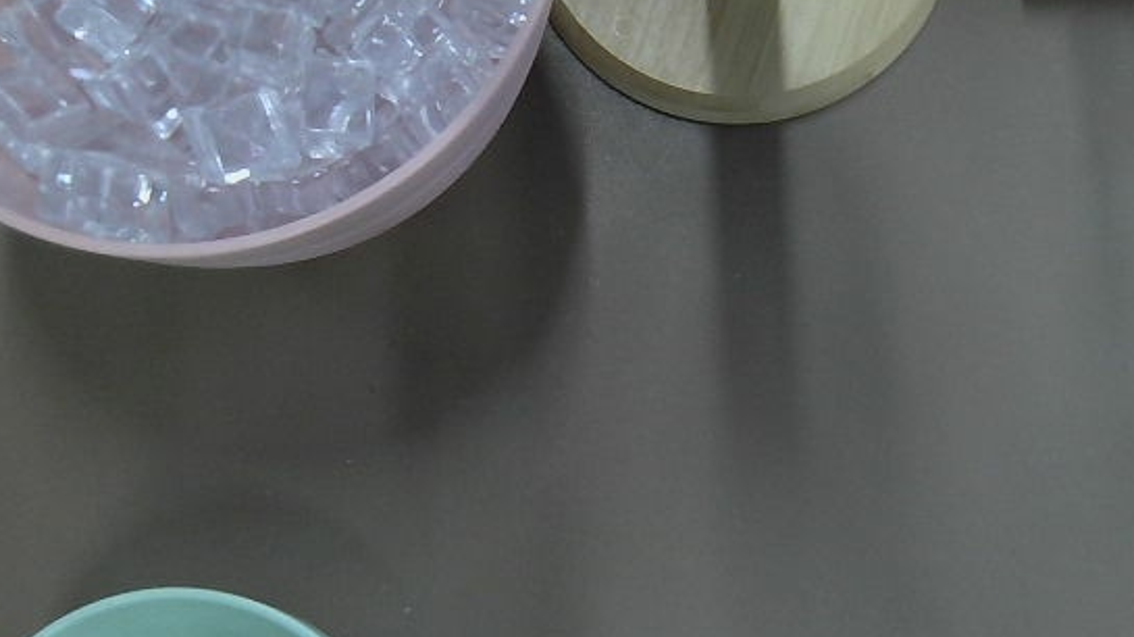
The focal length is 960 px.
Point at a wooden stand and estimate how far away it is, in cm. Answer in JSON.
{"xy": [712, 32], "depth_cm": 33.0}
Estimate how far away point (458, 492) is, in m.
0.329
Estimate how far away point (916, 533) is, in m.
0.323
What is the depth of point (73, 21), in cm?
29.4
